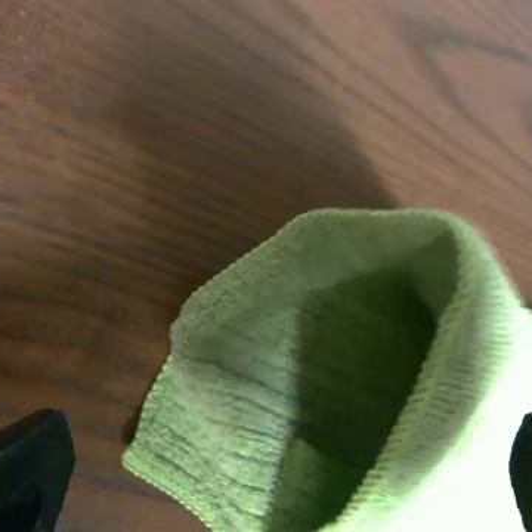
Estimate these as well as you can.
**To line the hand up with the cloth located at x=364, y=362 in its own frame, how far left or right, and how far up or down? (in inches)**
1.2 in to the right; 1.7 in down

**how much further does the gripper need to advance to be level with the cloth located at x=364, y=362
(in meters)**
0.081 m

